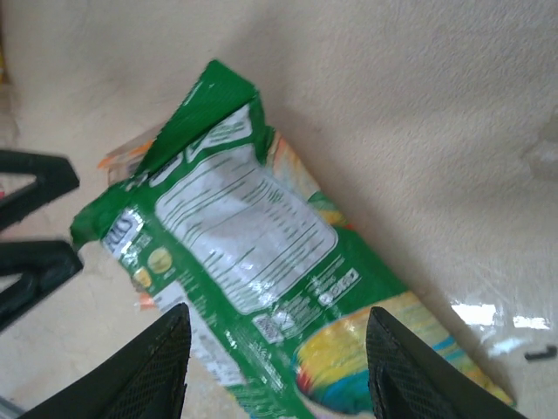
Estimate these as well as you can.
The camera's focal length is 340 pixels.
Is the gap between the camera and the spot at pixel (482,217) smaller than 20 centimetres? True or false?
true

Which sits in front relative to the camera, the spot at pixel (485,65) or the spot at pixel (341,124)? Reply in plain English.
That's the spot at pixel (485,65).

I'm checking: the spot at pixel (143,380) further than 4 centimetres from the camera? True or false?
true

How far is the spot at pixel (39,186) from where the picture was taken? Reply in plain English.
14.3 centimetres, roughly.

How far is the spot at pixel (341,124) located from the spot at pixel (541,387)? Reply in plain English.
Looks like 11.5 centimetres.

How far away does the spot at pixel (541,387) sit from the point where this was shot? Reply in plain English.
The spot at pixel (541,387) sits about 11.7 centimetres away.

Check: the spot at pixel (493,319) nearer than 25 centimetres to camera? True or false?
true

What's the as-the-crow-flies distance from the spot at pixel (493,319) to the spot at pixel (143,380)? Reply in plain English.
Best guess: 11.6 centimetres.

